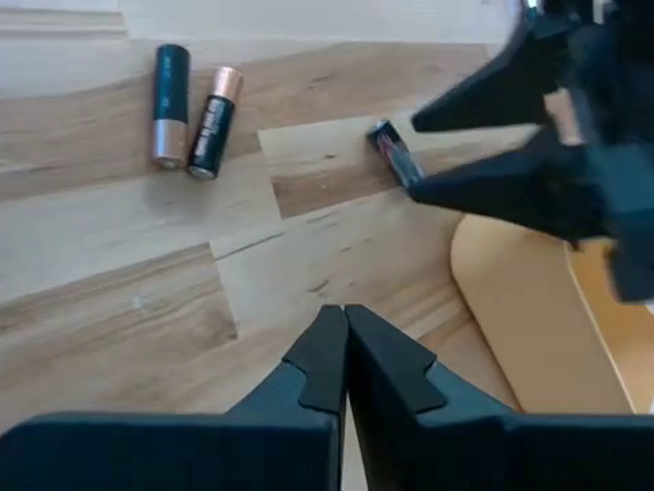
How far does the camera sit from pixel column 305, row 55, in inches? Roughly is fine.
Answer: about 9in
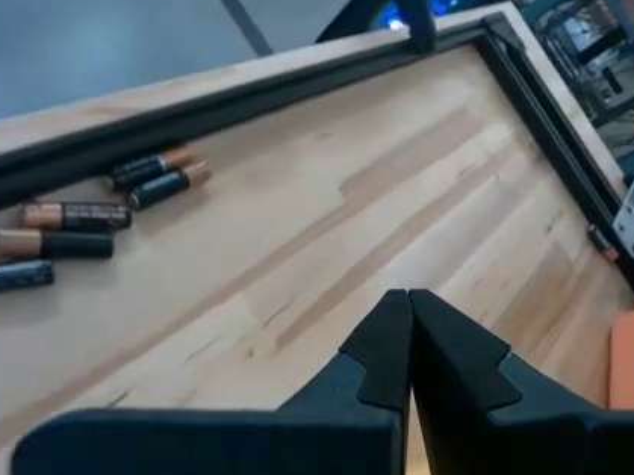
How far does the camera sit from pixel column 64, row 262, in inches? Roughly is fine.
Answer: about 10in
